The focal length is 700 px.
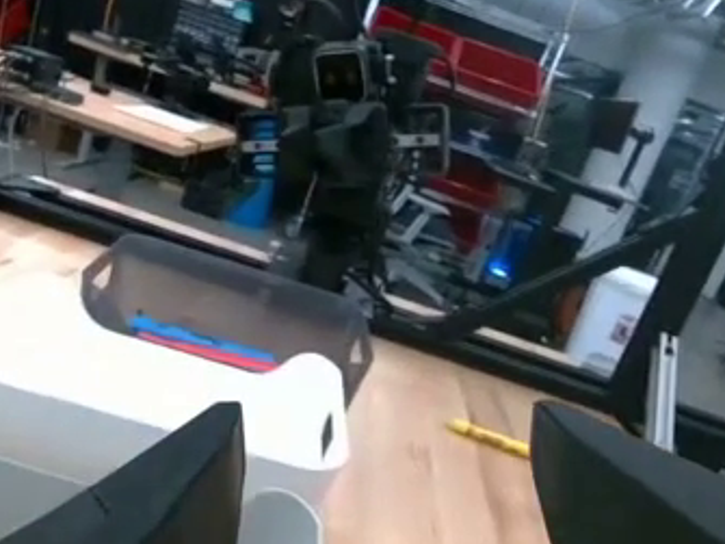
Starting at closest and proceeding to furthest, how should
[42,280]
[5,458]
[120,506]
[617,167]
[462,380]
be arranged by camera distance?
[120,506]
[5,458]
[42,280]
[462,380]
[617,167]

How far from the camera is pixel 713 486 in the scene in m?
0.075

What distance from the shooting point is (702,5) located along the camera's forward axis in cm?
474.9

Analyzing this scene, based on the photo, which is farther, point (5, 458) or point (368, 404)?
point (368, 404)

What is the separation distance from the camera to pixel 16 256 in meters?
0.633

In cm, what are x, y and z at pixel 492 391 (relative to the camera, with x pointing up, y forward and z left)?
(-12.5, 73.2, -13.5)

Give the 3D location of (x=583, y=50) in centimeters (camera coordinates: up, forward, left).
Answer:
(145.9, 481.3, -146.0)

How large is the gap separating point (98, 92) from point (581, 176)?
2.902 m

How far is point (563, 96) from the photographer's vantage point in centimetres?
465.7

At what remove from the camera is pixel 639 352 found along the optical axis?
2.572 ft

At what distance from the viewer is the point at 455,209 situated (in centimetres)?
458.8

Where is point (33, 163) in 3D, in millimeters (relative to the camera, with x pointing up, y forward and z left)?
(425, 2724, 1296)

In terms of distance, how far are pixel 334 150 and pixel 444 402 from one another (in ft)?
0.865

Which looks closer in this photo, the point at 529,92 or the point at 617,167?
the point at 617,167

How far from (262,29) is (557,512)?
513.1cm

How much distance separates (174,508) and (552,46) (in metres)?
5.134

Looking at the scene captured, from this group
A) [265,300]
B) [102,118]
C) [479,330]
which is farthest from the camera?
[102,118]

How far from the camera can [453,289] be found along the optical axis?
14.460 feet

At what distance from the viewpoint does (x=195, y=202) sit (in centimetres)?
216.6

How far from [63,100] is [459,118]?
3154mm

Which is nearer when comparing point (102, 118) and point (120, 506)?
point (120, 506)

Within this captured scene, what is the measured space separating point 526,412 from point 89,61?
4.519 metres

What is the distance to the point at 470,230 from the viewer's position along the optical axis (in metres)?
4.617
